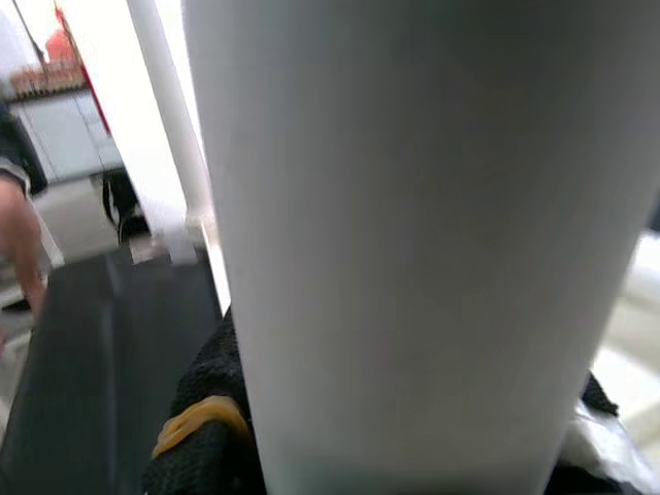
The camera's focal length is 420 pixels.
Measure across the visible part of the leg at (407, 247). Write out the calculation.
Real size ≈ 5.2 cm
Edge pixels: (222, 247), (634, 247)
Size in pixels = 634 - 222 = 412 px
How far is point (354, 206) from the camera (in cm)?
4.3
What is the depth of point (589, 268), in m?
0.047
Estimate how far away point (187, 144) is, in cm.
46.5
